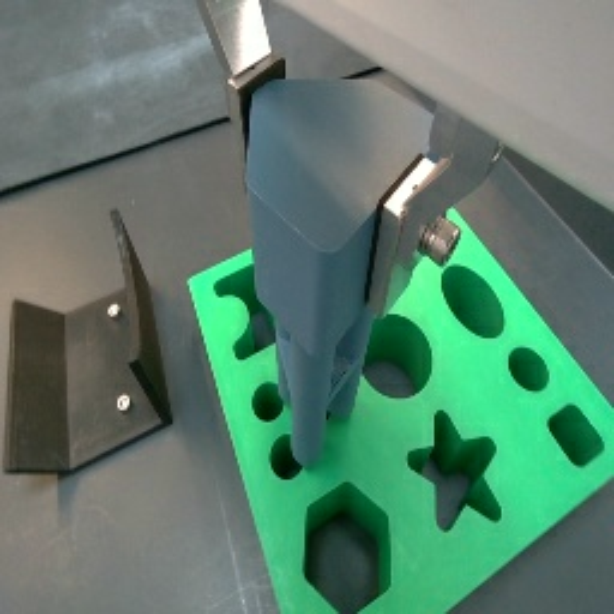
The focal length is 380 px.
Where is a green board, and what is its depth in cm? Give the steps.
Pixel: (497, 401)
Endpoints: (237, 461), (577, 366)
Size in the image = √((577 − 237)² + (461 − 366)²) = 353 px
Physical size ≈ 23.8 cm
Distance = focal length × physical size ÷ size in the image = 380 × 23.8 ÷ 353 = 25.6 cm
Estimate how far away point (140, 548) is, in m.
0.26
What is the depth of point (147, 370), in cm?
26.6
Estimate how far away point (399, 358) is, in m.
0.32
